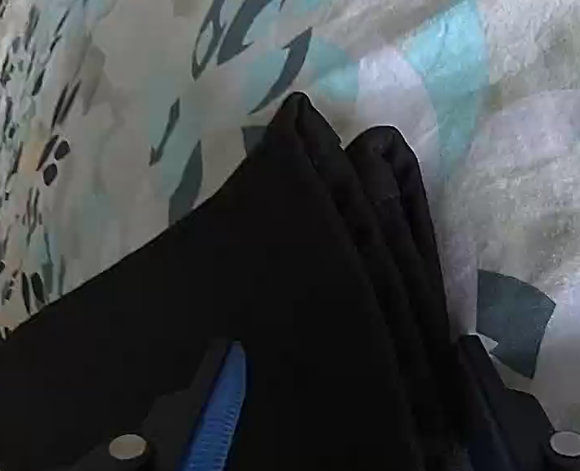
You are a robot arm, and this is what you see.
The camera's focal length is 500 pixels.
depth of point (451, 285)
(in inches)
4.6 inches
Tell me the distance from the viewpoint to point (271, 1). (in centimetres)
18.5 centimetres
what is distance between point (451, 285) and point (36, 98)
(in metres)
0.415 metres
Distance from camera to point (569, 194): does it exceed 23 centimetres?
no
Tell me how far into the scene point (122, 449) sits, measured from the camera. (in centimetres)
7.5 centimetres
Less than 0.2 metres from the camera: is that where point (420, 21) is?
yes
